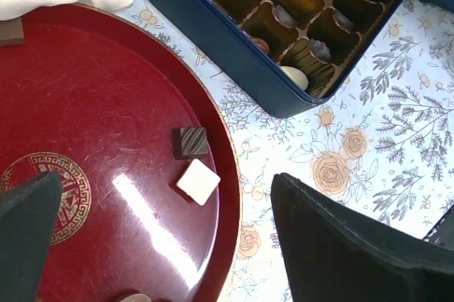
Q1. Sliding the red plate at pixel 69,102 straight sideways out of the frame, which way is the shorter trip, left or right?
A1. left

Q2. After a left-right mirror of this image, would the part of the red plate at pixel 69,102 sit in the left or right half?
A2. right

